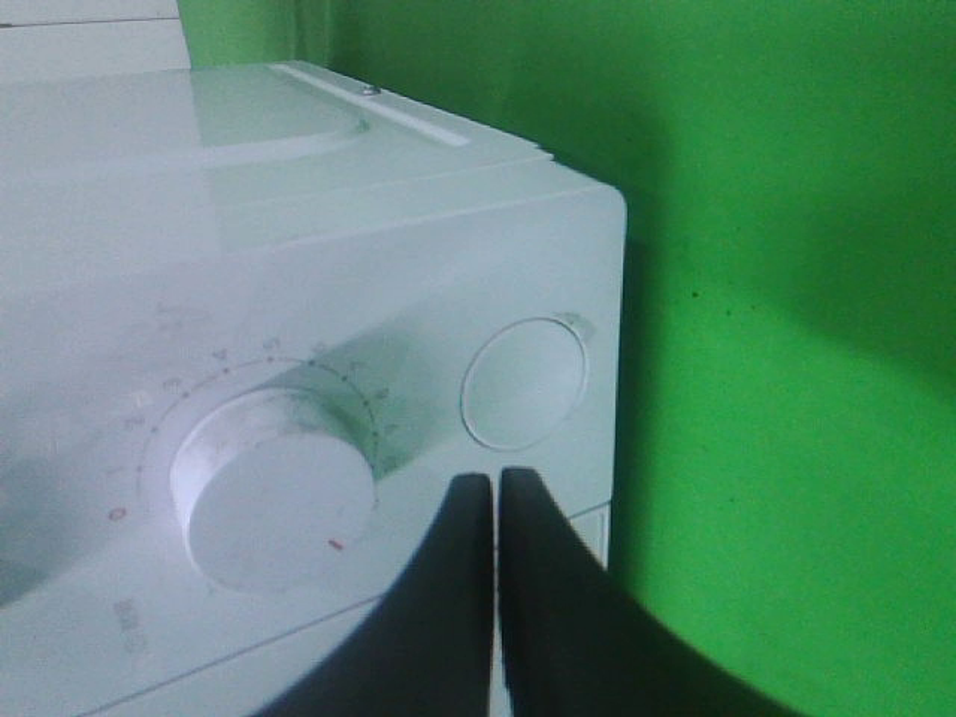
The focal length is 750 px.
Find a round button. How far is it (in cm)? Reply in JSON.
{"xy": [523, 384], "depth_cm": 17.1}
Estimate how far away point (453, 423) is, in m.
0.167
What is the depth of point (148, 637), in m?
0.160
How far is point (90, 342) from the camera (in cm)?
13.0
